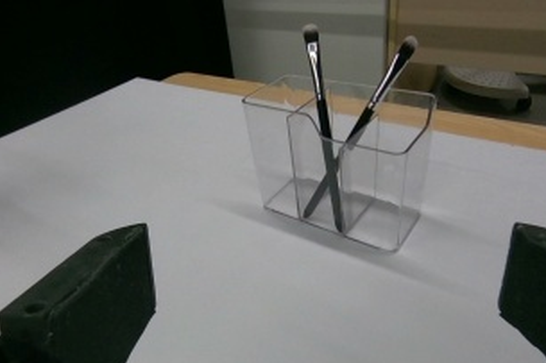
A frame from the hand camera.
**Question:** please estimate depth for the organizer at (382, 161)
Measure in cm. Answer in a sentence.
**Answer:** Along the camera's viewing axis, the organizer at (382, 161) is 24.3 centimetres out.

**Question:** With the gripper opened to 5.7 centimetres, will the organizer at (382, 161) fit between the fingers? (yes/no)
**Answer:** No.

